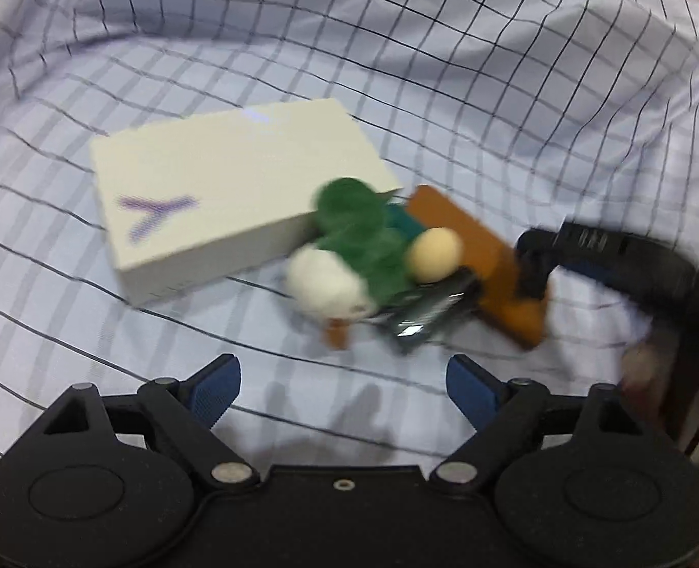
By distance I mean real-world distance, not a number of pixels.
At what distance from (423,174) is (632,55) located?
27.9 cm

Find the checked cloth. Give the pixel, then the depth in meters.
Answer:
(394, 66), 0.355 meters

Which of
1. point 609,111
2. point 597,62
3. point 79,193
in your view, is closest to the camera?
point 79,193

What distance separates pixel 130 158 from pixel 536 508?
22.8 centimetres

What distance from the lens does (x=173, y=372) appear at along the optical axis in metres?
0.188

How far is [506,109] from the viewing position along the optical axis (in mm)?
359

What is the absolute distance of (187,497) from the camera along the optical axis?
0.051 meters

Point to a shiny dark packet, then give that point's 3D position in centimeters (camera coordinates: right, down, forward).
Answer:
(423, 312), at (4.6, 1.8, 23.3)

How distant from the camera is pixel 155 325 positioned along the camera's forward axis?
0.199 m

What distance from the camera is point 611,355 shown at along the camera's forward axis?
29.6cm

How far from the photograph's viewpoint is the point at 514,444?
0.221 feet

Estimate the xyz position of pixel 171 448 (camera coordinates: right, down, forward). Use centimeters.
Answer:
(-3.7, 3.4, 6.8)

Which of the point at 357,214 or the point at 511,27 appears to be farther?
the point at 511,27

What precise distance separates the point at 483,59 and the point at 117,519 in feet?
1.386

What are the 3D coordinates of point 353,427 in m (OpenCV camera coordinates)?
(0.002, 0.083, 0.208)

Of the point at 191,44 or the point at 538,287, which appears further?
the point at 191,44

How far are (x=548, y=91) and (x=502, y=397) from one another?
370mm

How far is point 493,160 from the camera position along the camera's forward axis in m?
0.386

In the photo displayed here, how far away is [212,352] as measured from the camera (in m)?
0.203

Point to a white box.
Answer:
(220,193)
